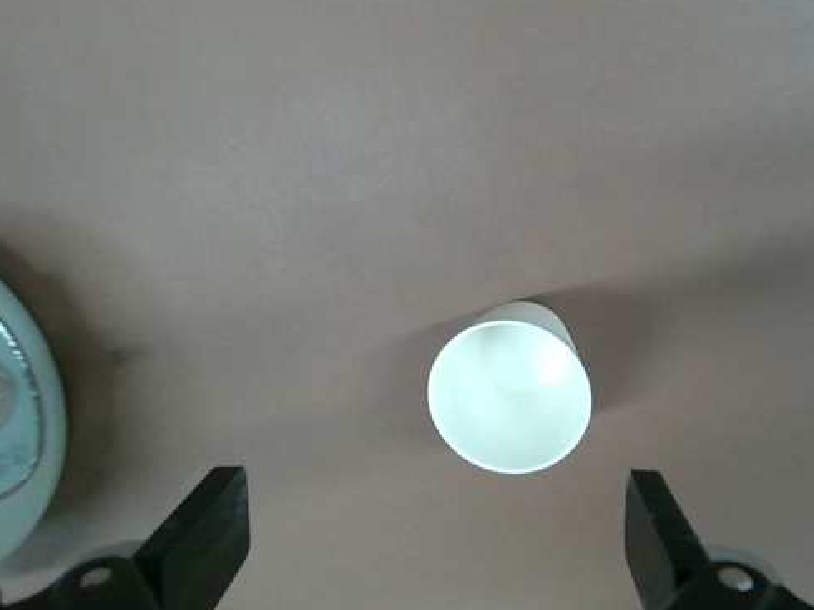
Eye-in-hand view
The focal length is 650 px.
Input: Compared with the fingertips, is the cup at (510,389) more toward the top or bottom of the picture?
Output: top
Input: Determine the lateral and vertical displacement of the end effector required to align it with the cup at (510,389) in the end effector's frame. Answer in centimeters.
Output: right by 3.0 / down by 3.4
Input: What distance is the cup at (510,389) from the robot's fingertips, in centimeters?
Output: 22.6
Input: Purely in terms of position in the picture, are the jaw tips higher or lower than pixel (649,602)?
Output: higher
